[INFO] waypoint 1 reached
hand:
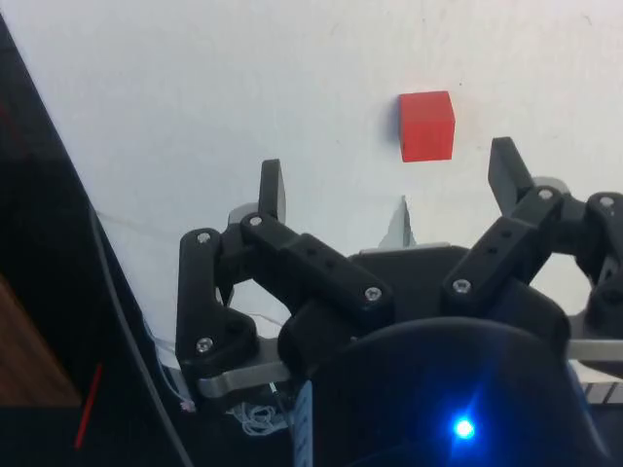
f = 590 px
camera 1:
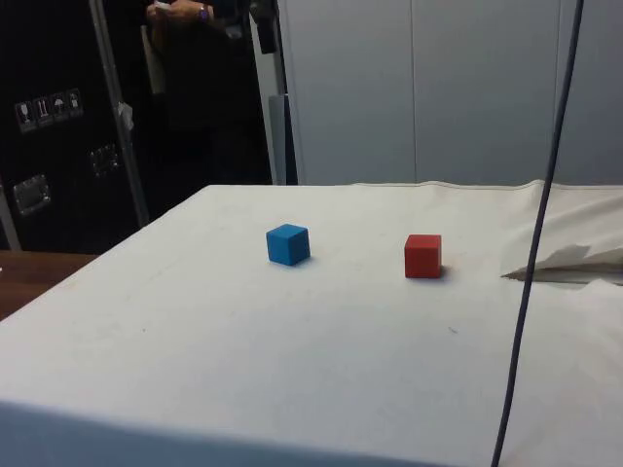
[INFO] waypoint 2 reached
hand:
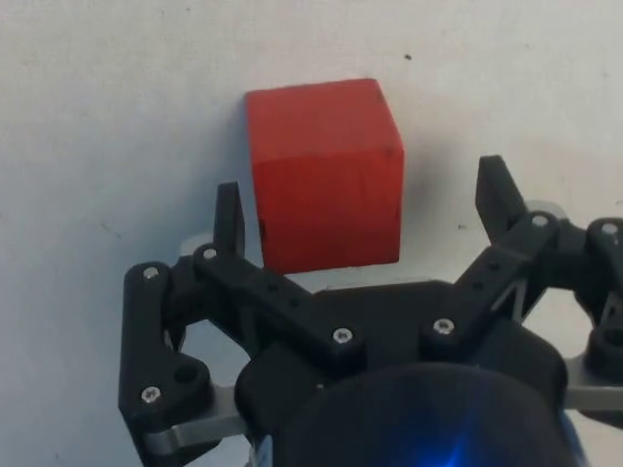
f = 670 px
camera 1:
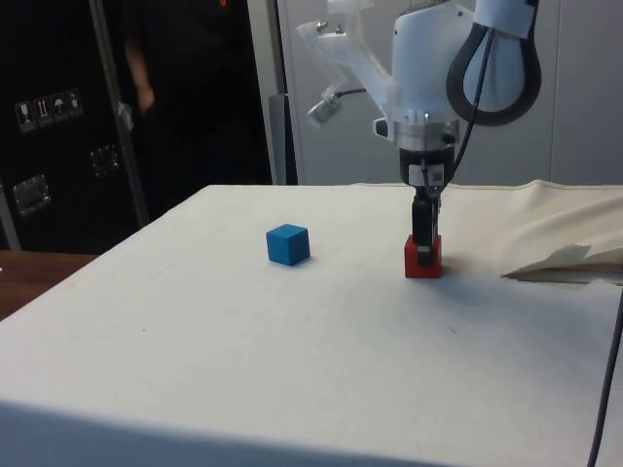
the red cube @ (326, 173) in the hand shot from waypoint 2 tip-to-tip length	3 in
